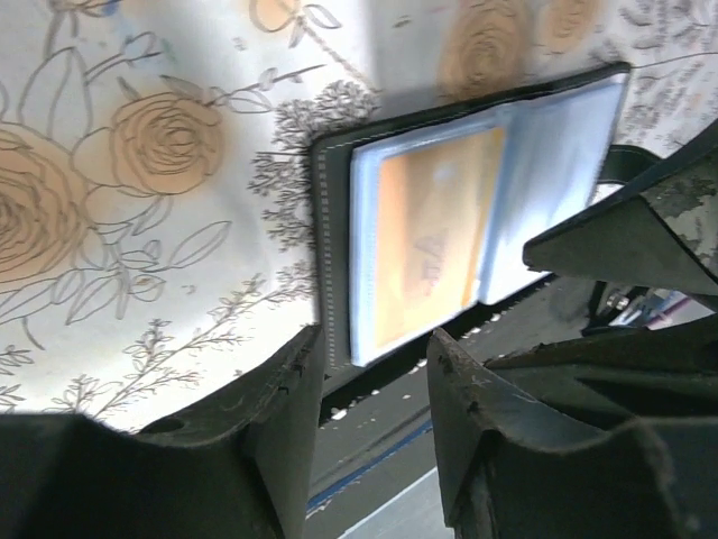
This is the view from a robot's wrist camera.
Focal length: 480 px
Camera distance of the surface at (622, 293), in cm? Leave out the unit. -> 32.9
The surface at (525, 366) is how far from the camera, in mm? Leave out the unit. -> 150
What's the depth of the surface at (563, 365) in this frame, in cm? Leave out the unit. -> 13.7
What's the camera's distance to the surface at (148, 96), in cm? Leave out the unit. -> 11.2
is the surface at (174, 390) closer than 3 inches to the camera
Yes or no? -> No.
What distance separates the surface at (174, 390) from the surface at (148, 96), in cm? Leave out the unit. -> 9.7
